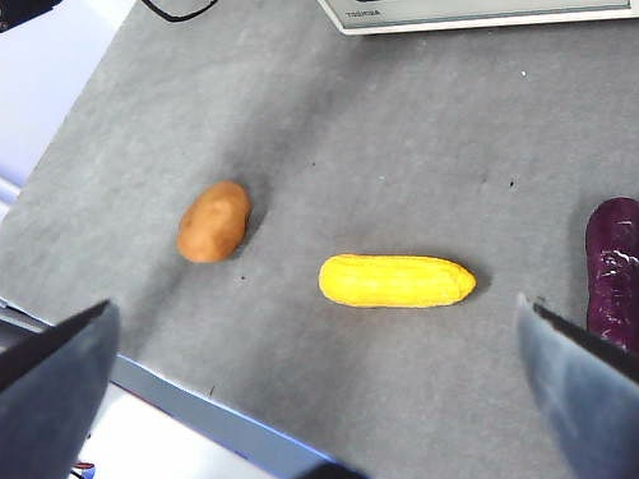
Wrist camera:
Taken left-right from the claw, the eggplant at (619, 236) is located 19.4 centimetres right.
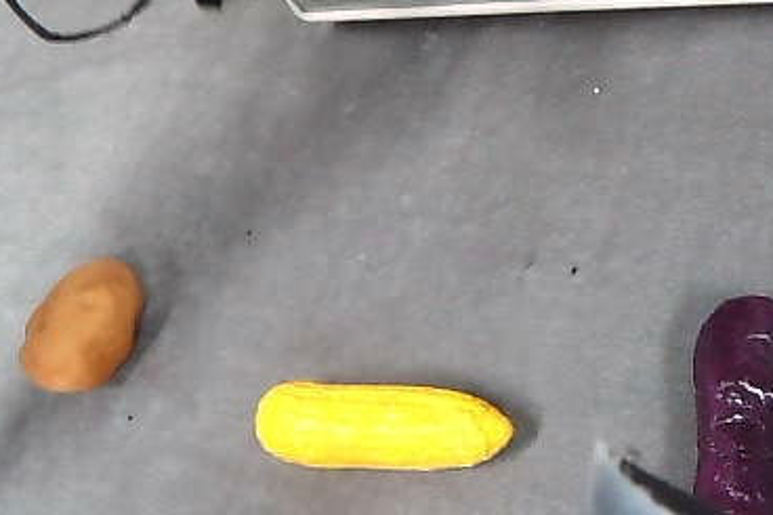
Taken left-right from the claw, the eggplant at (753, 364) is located 19.1 centimetres right.
